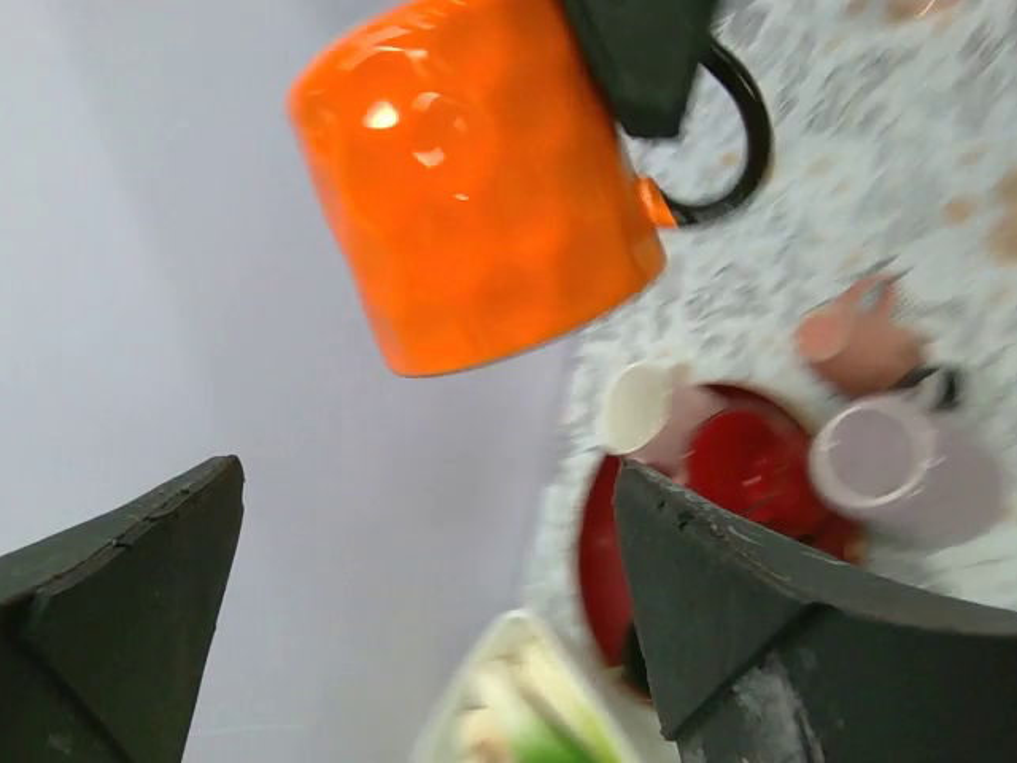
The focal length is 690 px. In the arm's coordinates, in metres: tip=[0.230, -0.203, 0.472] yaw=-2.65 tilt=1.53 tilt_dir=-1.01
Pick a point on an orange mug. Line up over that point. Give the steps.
Orange mug: pixel (493, 210)
Going straight down, the gripper lands: right of the image
Offset right in the image ~ 0.034 m, ignoring height (the point only appears left of the landing spot because of the viewpoint)
Offset up in the image ~ 0.052 m
Image right, in the arm's axes = (cos(yaw), sin(yaw)) = (cos(-2.65), sin(-2.65)) = (-0.882, -0.472)
Image up, in the arm's axes = (-sin(yaw), cos(yaw)) = (0.472, -0.882)
Move = offset right * image right + offset up * image up = 0.034 * (-0.882, -0.472) + 0.052 * (0.472, -0.882) = (-0.005, -0.062) m
Target = tip + move = (0.230, -0.203) + (-0.005, -0.062) = (0.225, -0.265) m
Distance to move = sqrt((-0.005)**2 + (-0.062)**2) = 0.062 m
Already lined up (within 0.02 m)? 0.062 >= 0.02, so no
